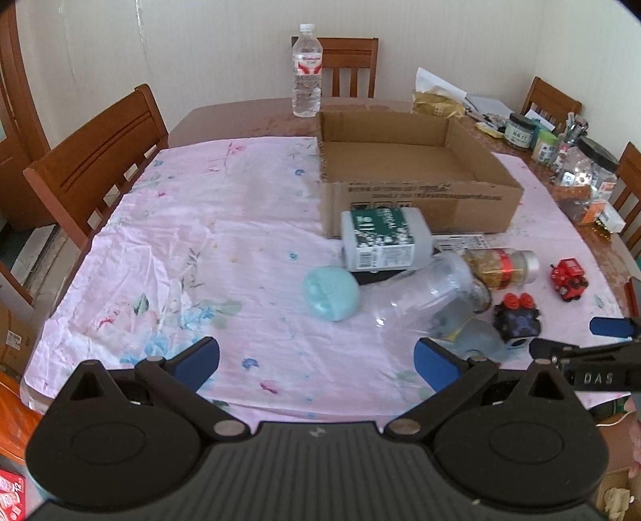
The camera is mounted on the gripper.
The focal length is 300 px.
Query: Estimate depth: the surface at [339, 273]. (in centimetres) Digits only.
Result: 28.1
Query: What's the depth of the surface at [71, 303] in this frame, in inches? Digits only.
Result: 10.8
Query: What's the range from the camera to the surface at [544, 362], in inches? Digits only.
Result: 3.0
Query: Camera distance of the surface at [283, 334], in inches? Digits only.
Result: 10.4
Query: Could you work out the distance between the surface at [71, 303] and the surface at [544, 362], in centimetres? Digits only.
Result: 42.9
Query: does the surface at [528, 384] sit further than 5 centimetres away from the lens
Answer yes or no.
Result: yes
